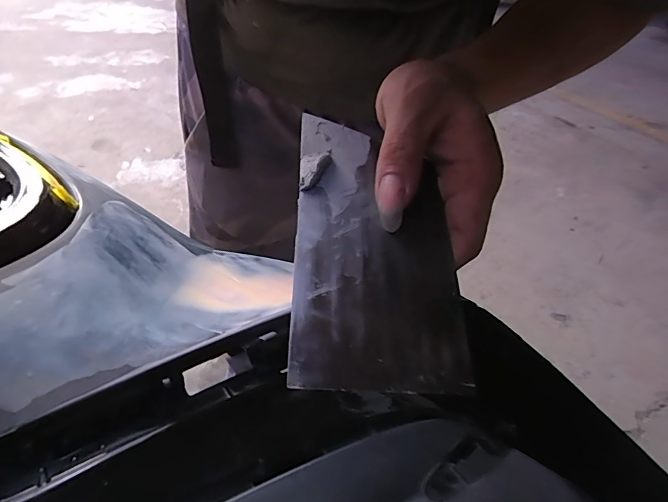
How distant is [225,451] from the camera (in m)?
0.156

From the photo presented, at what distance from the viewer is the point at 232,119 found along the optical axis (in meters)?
0.453

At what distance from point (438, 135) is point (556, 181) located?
1532mm

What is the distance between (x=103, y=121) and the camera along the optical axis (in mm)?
2060

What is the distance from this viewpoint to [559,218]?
4.474 ft

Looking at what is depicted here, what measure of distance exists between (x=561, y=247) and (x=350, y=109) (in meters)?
1.074

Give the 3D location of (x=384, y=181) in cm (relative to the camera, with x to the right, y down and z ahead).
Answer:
(2.4, -3.3, 19.9)

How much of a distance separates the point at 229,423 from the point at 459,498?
0.100m

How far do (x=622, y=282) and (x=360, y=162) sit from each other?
1120mm

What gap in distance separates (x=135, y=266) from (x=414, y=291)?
13.5 centimetres

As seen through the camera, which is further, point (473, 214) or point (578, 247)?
point (578, 247)

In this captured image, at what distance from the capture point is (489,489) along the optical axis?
7.50 inches

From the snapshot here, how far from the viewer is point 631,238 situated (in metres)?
1.222

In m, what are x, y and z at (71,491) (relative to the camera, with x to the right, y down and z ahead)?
(-0.081, 0.075, 0.128)

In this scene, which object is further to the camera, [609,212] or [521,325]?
[609,212]

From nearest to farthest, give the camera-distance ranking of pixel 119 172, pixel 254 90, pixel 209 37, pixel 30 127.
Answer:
pixel 209 37
pixel 254 90
pixel 119 172
pixel 30 127

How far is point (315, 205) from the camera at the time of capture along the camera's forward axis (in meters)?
0.197

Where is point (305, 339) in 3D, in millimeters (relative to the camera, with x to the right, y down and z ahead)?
(-11, 35, 163)

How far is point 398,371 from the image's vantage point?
0.538ft

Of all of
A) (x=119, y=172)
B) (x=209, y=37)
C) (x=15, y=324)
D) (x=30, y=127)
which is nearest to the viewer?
(x=15, y=324)

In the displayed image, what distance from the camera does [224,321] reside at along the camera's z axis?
7.85 inches

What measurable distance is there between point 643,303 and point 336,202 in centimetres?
106.4

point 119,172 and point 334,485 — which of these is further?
point 119,172
